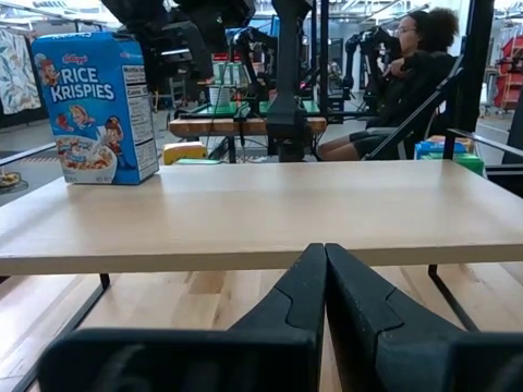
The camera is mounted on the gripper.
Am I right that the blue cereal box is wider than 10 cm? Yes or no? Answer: No.
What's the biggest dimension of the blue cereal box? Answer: 12.4 cm or so.
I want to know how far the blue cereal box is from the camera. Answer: It's roughly 28.1 cm from the lens.
